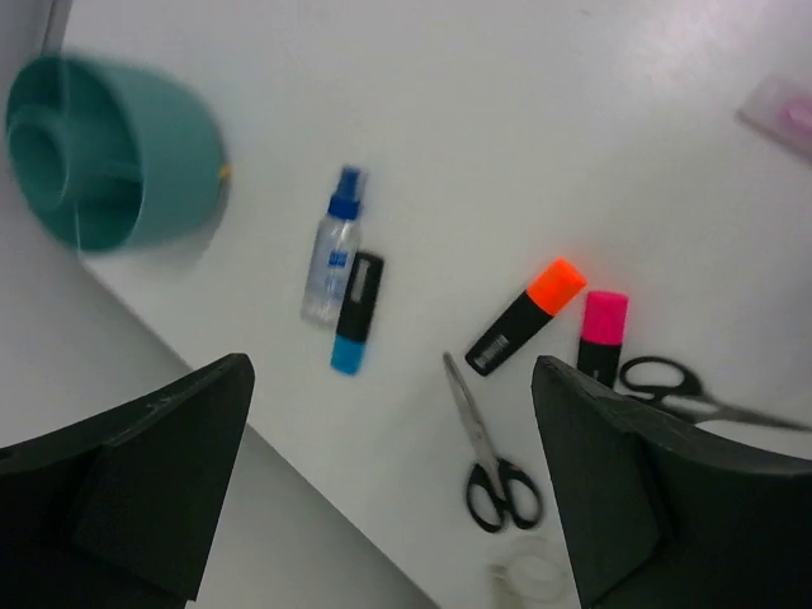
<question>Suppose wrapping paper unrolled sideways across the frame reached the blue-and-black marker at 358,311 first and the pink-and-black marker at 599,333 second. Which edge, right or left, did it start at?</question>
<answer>left</answer>
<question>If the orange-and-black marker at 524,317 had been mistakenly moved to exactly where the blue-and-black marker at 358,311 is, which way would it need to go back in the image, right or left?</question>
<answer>right</answer>
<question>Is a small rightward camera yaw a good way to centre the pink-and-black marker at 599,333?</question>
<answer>yes</answer>
